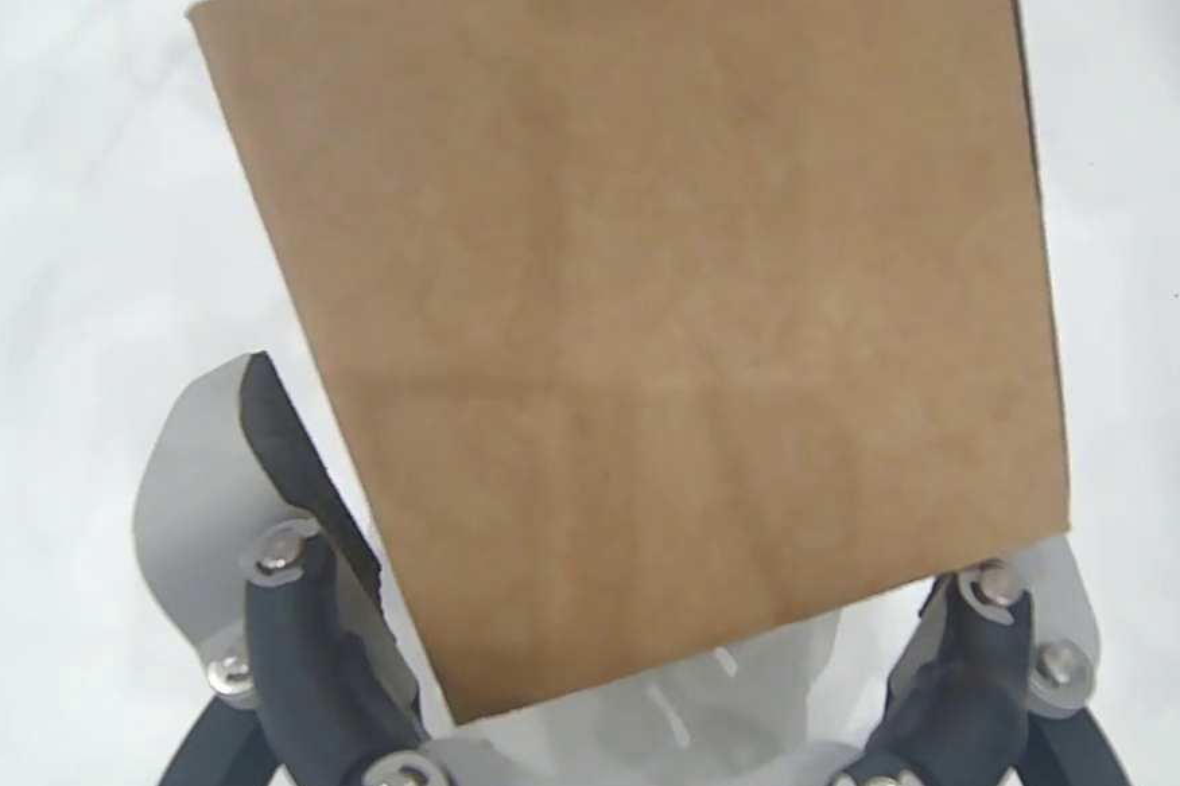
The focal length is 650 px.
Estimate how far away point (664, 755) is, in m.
0.13
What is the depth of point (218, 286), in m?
0.17
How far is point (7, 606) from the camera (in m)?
0.14
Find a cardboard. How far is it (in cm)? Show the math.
Location: (658, 233)
Edge pixels: (320, 366), (1031, 156)
Size in pixels = sqrt((1031 - 320)**2 + (366 - 156)**2) = 741 px
Real size ~ 7.7 cm
Depth = focal length * real size / size in pixels = 650 * 7.7 / 741 = 6.8 cm
